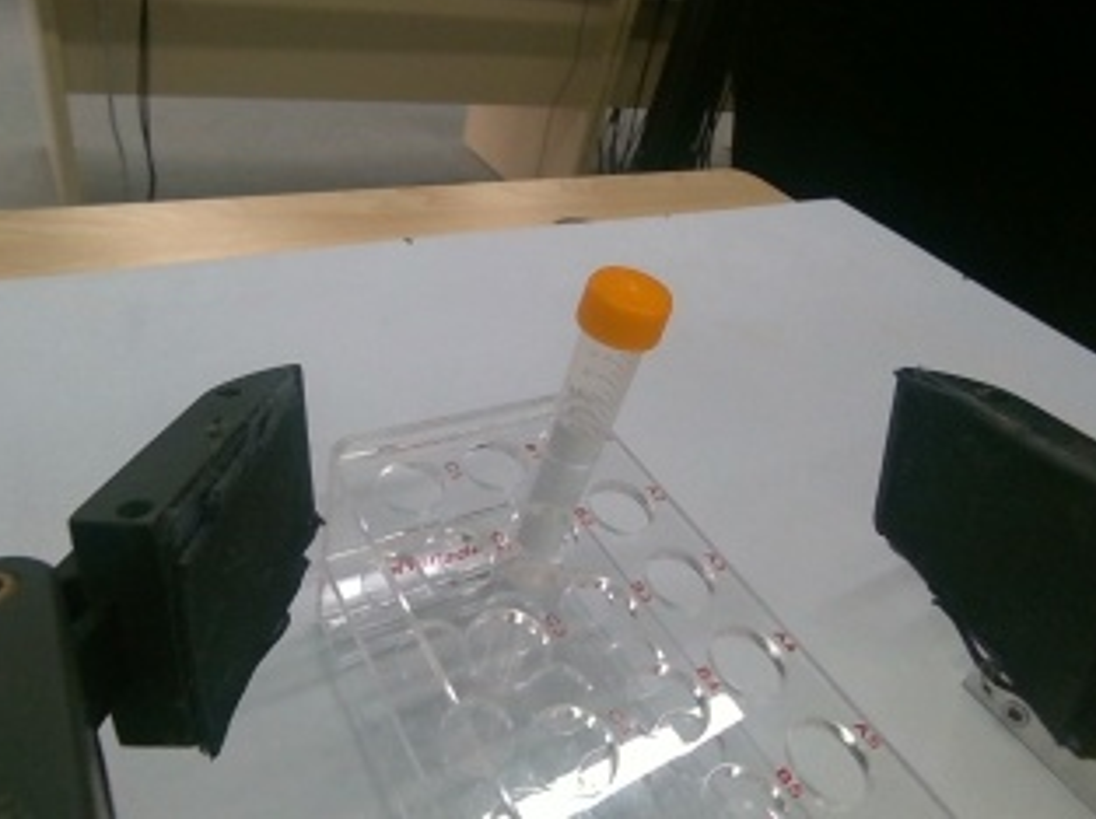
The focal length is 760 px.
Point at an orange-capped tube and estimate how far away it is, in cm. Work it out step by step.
Position in the image: (625, 309)
Edge pixels: (526, 554), (639, 271)
Apparent span = √((639 − 526)² + (554 − 271)²) = 305 px
Actual span ≈ 7.2 cm
Depth = focal length × actual span / apparent span = 760 × 7.2 / 305 = 17.9 cm
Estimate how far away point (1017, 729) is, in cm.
24.6
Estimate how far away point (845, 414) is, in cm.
38.2
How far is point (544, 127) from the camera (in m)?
1.95
